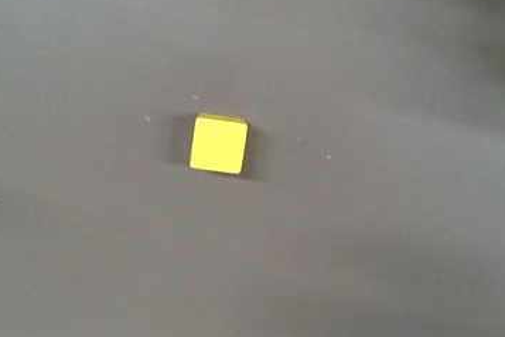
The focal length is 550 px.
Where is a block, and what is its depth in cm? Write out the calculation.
Pixel: (219, 138)
Edges: (215, 170), (222, 117)
Apparent size = √((222 - 215)² + (170 - 117)²) = 53 px
Real size ≈ 5.1 cm
Distance = focal length · real size / apparent size = 550 · 5.1 / 53 = 52.9 cm
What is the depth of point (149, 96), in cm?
56.8
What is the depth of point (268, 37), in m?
0.554
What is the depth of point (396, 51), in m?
0.551
